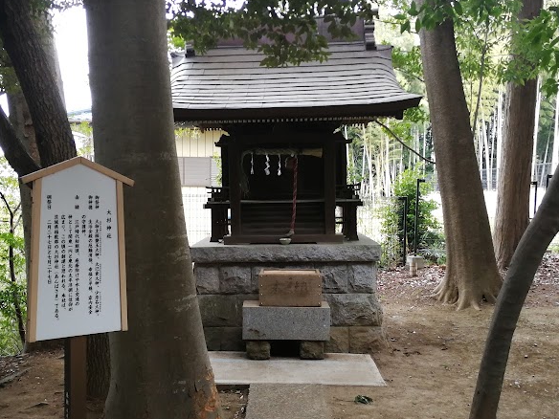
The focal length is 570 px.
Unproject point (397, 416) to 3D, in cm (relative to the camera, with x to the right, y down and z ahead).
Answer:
(98, 173, 476)

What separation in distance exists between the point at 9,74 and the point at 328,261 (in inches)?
172

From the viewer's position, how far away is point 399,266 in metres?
13.5

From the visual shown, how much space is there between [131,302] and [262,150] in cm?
432

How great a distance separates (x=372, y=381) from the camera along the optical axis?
571cm

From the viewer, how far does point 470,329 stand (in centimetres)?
816

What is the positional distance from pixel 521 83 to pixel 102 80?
20.2 ft

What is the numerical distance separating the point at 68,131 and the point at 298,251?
3190 millimetres

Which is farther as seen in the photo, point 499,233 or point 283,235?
point 499,233

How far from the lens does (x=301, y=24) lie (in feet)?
17.7

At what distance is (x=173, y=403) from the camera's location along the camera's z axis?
11.5ft

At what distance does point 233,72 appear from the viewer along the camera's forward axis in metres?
7.83

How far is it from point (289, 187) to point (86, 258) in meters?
5.31

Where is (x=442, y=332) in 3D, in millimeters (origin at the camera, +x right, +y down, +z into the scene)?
(2284, 1727, 8071)

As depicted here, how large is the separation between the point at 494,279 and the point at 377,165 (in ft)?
66.0

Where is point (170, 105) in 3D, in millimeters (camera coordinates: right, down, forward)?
(-685, -652, 3613)

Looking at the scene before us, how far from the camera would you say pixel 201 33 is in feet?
19.9

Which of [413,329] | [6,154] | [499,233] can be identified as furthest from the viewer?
[499,233]

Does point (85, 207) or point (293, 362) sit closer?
point (85, 207)

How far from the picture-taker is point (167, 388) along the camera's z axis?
349 cm

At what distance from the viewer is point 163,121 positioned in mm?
3514

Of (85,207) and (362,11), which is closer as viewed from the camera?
(85,207)

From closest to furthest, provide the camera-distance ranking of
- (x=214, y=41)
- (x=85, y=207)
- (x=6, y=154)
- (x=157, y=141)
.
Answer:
(x=85, y=207), (x=157, y=141), (x=6, y=154), (x=214, y=41)
